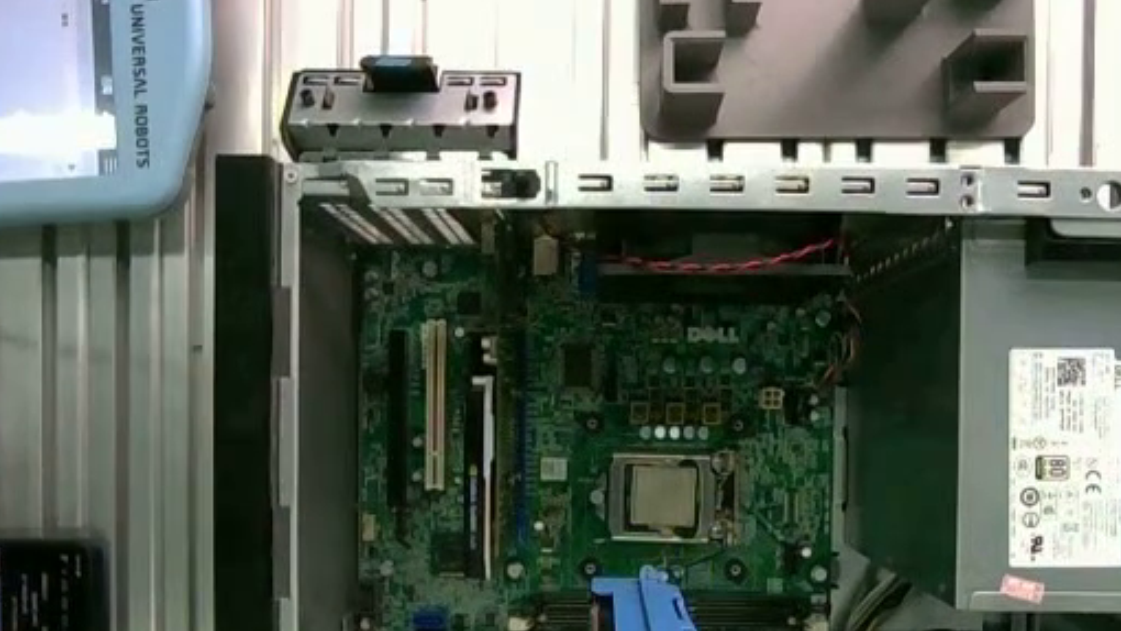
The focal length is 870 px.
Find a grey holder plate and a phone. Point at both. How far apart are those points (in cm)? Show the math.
Grey holder plate: at (812, 14), depth: about 45.3 cm
Phone: at (1, 614), depth: about 45.5 cm
Offset in the image plane: about 53.2 cm
Depth offset = 45.5 - 45.3 = 0.2 cm
Straight-line distance = sqrt(offset in the image plane^2 + depth offset^2) = sqrt(53.2^2 + 0.2^2) = 53.2 cm
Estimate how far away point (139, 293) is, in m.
0.464
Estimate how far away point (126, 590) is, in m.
0.469
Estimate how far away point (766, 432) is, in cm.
44.7
